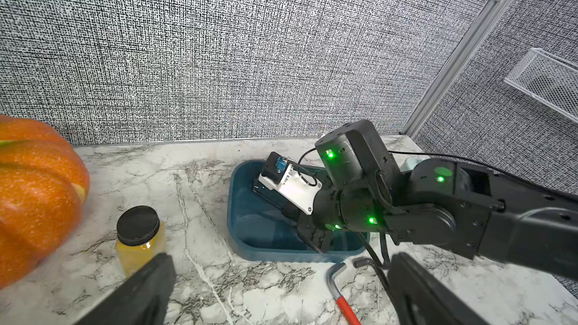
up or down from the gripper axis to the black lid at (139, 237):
down
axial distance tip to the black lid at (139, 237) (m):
0.116
